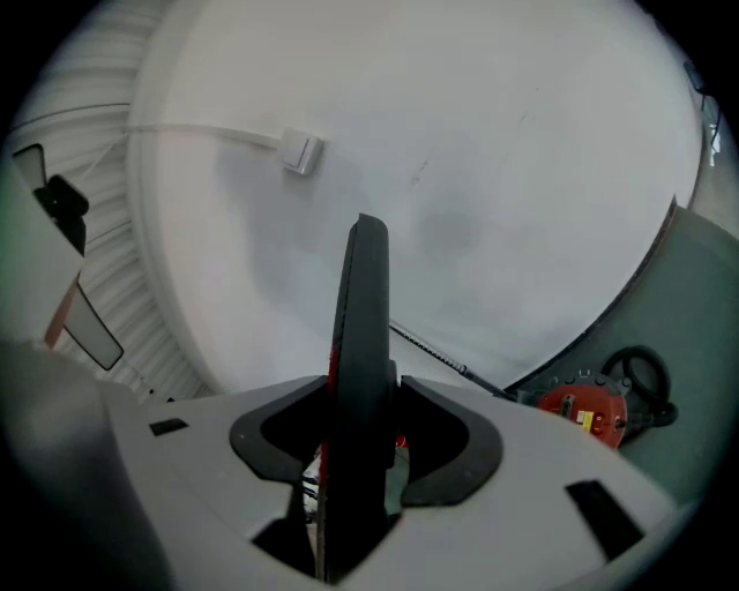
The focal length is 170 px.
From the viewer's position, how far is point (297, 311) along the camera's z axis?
2.062ft

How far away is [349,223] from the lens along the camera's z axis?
422 mm

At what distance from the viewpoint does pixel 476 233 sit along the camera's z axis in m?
0.387

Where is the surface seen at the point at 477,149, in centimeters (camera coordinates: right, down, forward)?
(23.1, -31.2, 27.9)

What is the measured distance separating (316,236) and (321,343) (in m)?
0.461

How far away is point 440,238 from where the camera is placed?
409 mm

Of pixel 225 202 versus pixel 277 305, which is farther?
pixel 277 305

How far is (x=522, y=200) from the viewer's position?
315 mm

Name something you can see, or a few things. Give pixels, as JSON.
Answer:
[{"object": "nozzle", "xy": [367, 301]}]

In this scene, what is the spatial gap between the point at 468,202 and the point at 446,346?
50.6 centimetres

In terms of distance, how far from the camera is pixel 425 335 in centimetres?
60.5

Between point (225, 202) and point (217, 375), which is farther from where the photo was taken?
point (217, 375)

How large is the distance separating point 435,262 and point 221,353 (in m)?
1.539

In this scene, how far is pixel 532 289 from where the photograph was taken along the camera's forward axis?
0.440m

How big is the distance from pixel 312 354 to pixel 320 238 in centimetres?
56.9

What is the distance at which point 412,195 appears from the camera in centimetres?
36.3

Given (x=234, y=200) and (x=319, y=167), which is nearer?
(x=319, y=167)

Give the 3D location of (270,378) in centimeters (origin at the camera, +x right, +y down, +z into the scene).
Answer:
(-70.5, 59.8, 106.2)
